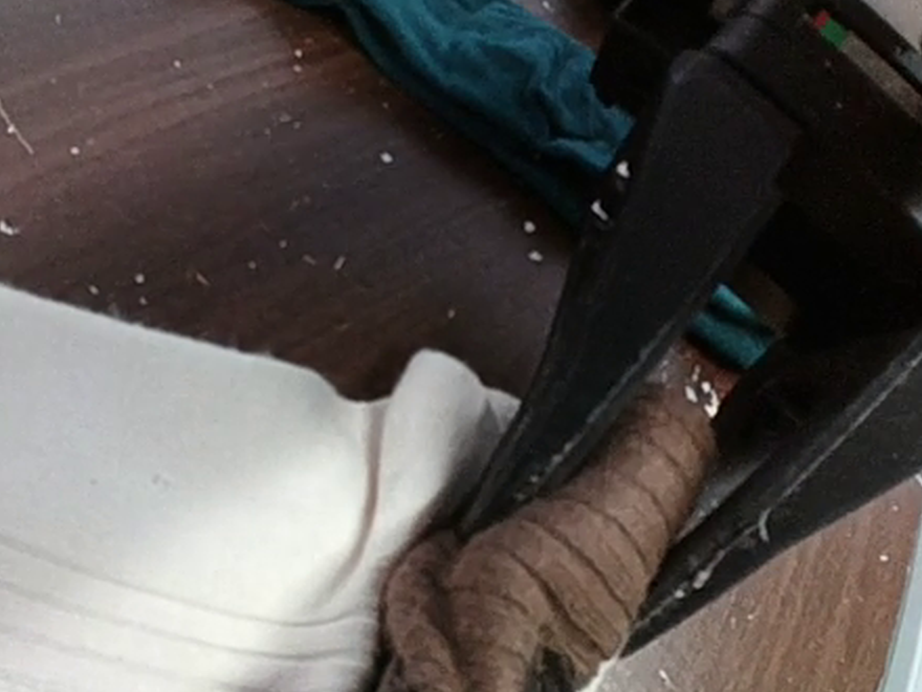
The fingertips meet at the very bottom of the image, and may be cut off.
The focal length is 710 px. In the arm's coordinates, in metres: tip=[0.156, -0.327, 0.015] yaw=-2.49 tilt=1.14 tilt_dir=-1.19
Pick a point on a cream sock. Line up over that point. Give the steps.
Cream sock: pixel (86, 544)
Where the gripper would land: (473, 682)
Offset right in the image: about -0.057 m
Offset up in the image: about 0.013 m
Image right, in the arm's axes = (cos(yaw), sin(yaw)) = (cos(-2.49), sin(-2.49)) = (-0.795, -0.606)
Image up, in the arm's axes = (-sin(yaw), cos(yaw)) = (0.606, -0.795)
Move = offset right * image right + offset up * image up = -0.057 * (-0.795, -0.606) + 0.013 * (0.606, -0.795) = (0.053, 0.024) m
New position = tip + move = (0.156, -0.327) + (0.053, 0.024) = (0.209, -0.303) m
Distance to move = sqrt(0.053^2 + 0.024^2) = 0.058 m
Lined up before moving (within 0.02 m)? 0.058 >= 0.02, so no
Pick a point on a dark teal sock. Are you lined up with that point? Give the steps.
Dark teal sock: pixel (497, 72)
Where the gripper would land: (473, 682)
Offset right in the image: about 0.008 m
Offset up in the image: about 0.155 m
Image right, in the arm's axes = (cos(yaw), sin(yaw)) = (cos(-2.49), sin(-2.49)) = (-0.795, -0.606)
Image up, in the arm's axes = (-sin(yaw), cos(yaw)) = (0.606, -0.795)
Move = offset right * image right + offset up * image up = 0.008 * (-0.795, -0.606) + 0.155 * (0.606, -0.795) = (0.088, -0.128) m
New position = tip + move = (0.156, -0.327) + (0.088, -0.128) = (0.244, -0.455) m
Distance to move = sqrt(0.088^2 + (-0.128)^2) = 0.155 m
Lined up (within 0.02 m)? 0.155 >= 0.02, so no
